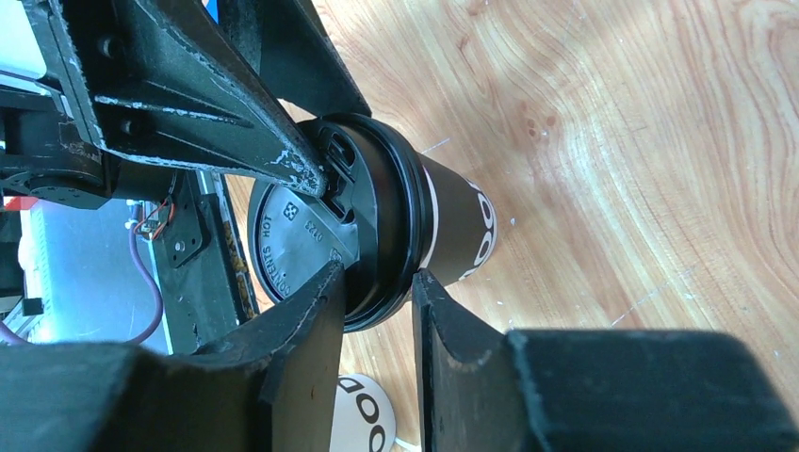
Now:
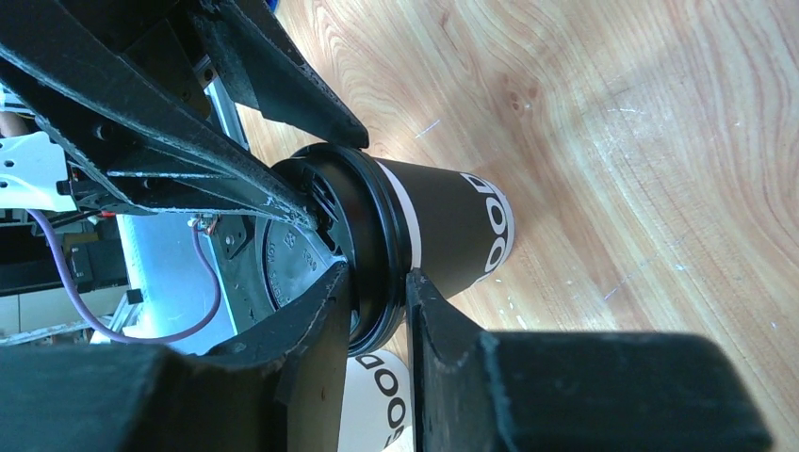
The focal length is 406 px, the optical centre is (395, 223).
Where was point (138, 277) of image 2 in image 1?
[39, 284]
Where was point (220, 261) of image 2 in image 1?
[163, 270]
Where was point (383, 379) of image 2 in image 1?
[365, 404]
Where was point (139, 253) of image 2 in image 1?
[48, 257]
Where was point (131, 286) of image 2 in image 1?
[27, 295]
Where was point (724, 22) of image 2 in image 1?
[737, 77]
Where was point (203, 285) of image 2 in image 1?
[133, 297]
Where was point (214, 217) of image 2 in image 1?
[161, 220]
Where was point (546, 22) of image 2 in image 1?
[569, 58]
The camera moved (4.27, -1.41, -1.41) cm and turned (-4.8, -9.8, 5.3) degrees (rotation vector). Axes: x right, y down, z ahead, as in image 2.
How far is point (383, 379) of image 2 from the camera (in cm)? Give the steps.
Match in image 1: (365, 404)
Lens distortion: small
With the camera's turn undone = (365, 404) rotated by (4.8, 9.8, -5.3) degrees = (449, 364)
Shift in x = 449 − 383 = 66 px
Pixels from centre = 449 − 395 = 54 px
Depth = (focal length × move right − pixels from centre × move ahead) / shift = (406 × 4.27 − 54 × (-1.41)) / 66 = (1733.62 − (-76.14)) / 66 = 1809.76 / 66 = 27.4 cm
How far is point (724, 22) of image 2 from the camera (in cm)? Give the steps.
Match in image 1: (737, 77)
Lens distortion: small
With the camera's turn undone = (737, 77) rotated by (4.8, 9.8, -5.3) degrees = (875, -38)
Shift in x = 875 − 724 = 151 px
Pixels from centre = 875 − 395 = 480 px
Depth = (focal length × move right − pixels from centre × move ahead) / shift = (406 × 4.27 − 480 × (-1.41)) / 151 = (1733.62 − (-676.8)) / 151 = 2410.42 / 151 = 16.0 cm
